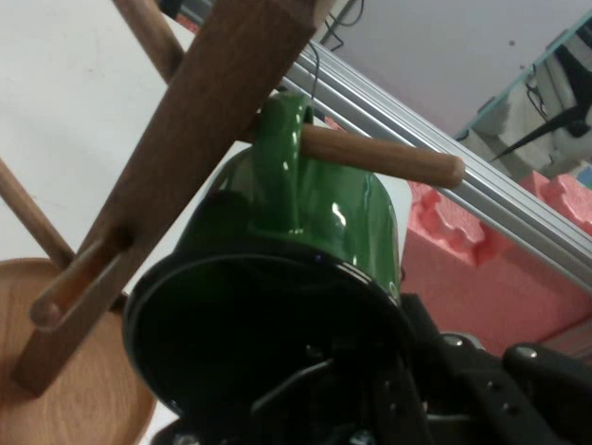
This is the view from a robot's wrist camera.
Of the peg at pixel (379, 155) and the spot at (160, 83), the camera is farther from the spot at (160, 83).
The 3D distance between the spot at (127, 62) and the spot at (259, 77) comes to 18.6 inches.
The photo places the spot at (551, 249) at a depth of 38.9 inches.
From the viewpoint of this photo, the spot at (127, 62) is 22.4 inches away.
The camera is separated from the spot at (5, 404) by 13.3 inches.
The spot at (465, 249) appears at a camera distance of 44.2 inches.
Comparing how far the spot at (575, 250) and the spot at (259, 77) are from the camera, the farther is the spot at (575, 250).
